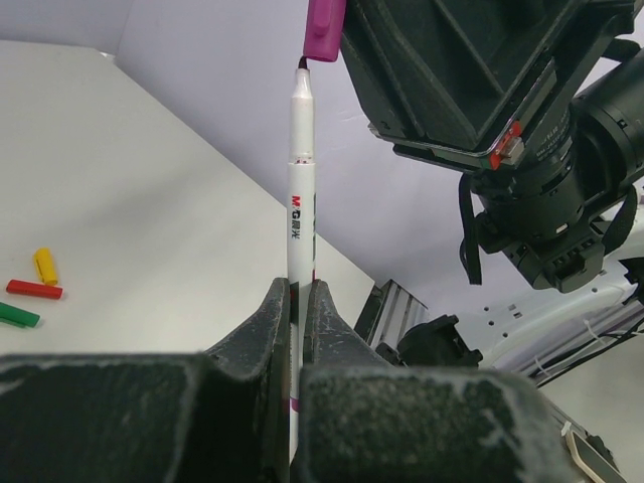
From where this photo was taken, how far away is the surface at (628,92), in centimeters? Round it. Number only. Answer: 21
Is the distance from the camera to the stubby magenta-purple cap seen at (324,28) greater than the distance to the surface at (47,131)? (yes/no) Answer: no
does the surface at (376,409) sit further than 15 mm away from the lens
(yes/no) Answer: yes
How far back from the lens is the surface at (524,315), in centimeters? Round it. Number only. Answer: 42
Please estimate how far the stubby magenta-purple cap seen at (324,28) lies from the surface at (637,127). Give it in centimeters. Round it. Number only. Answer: 19
